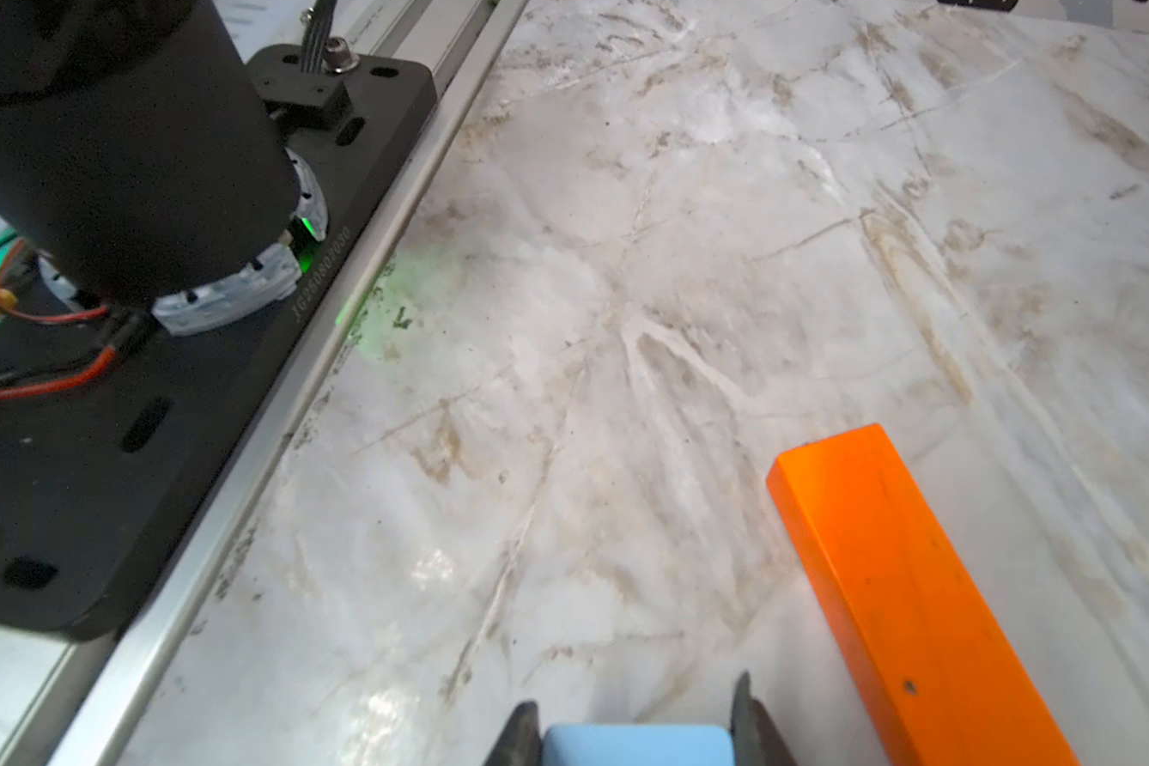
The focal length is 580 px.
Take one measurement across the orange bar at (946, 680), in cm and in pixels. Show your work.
True size ≈ 3.1 cm
Edge pixels: (873, 722), (1009, 645)
Size in pixels = sqrt((1009 - 873)^2 + (722 - 645)^2) = 156 px
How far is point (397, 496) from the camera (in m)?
0.142
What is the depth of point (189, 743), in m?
0.113
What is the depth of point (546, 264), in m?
0.185
